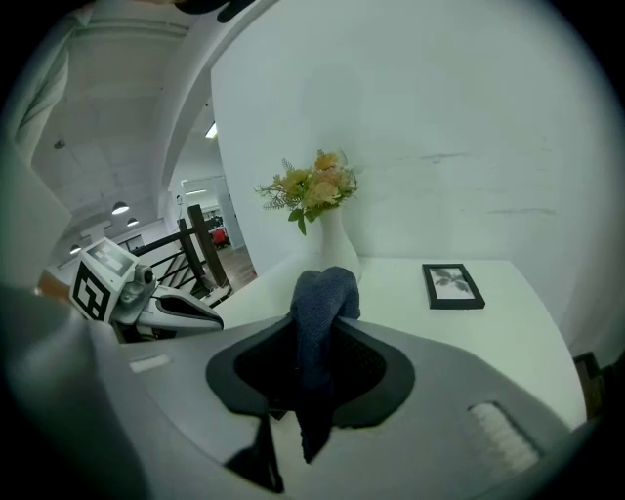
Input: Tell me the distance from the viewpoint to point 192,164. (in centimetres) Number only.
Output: 298.0
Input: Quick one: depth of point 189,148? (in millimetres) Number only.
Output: 2749
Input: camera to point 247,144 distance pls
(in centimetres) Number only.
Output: 58.9
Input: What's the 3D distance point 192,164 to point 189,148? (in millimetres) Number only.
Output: 427
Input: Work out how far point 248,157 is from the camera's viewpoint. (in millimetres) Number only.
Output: 619
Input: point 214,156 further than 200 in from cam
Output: no
